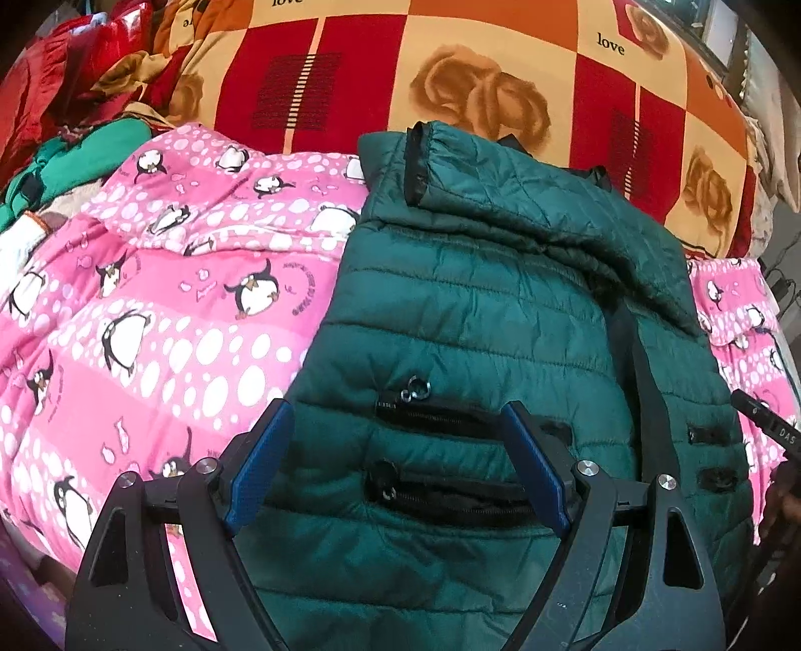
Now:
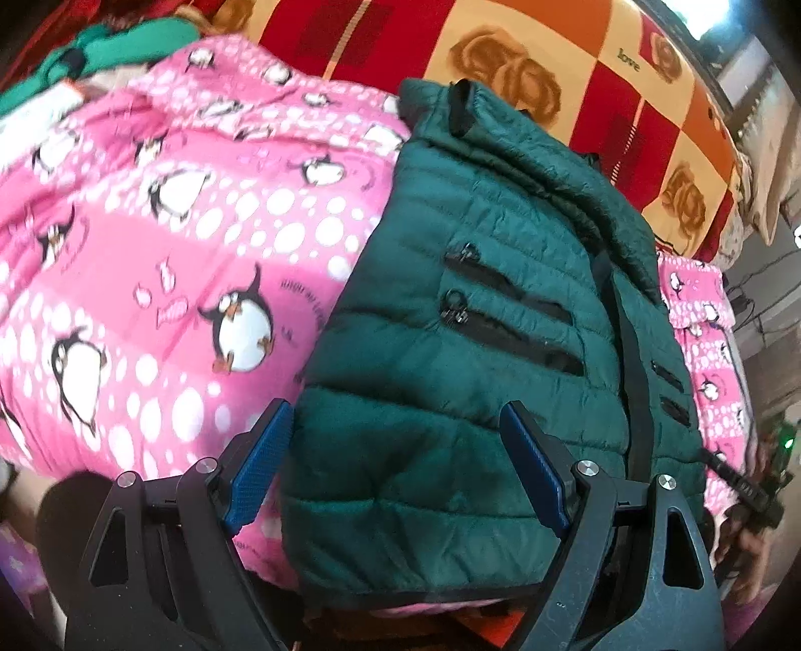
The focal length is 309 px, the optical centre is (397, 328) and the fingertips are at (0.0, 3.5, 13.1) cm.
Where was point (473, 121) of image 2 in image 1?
[427, 180]
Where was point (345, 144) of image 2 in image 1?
[287, 246]
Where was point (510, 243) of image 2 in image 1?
[484, 347]
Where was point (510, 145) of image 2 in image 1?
[480, 201]
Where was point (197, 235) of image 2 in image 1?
[141, 392]
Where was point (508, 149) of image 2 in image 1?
[478, 207]
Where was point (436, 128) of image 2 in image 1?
[388, 200]
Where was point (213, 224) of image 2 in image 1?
[152, 380]
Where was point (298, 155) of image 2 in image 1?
[236, 272]
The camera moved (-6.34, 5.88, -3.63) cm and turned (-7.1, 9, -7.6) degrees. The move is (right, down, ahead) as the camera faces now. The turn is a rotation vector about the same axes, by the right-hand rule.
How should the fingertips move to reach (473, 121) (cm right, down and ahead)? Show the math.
In image 1: (427, 180)
Lens distortion: too large to triangulate
Estimated depth ≈ 23.1 cm
Right of the camera ≈ 7.0 cm
Down from the camera ≈ -19.0 cm
From the fingertips = (right, down, depth) - fingertips = (7.0, -19.0, 23.1) - (0.0, 3.5, 13.1) = (7.0, -22.5, 10.0) cm
Between the fingers? no
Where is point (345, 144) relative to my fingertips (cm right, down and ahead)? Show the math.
In image 1: (287, 246)
Lens distortion: large, but it mostly cancels out here
Without the rotation = (287, 246) rotated by (7.1, -9, 7.6) degrees = (238, 176)
Parallax in x = 238 - 345 = -107 px
Pixels from centre = 238 - 397 = -159 px
Depth = (focal length · move right - pixels from centre · move ahead) / parallax = (309 · (-6.34) - (-159) · (-3.63)) / (-107) = (-1959.06 - 577.17) / (-107) = -2536.23 / (-107) = 23.7 cm
Right of the camera ≈ -4.6 cm
Down from the camera ≈ -16.3 cm
From the fingertips = (right, down, depth) - fingertips = (-4.6, -16.3, 23.7) - (0.0, 3.5, 13.1) = (-4.6, -19.8, 10.6) cm
Between the fingers? no
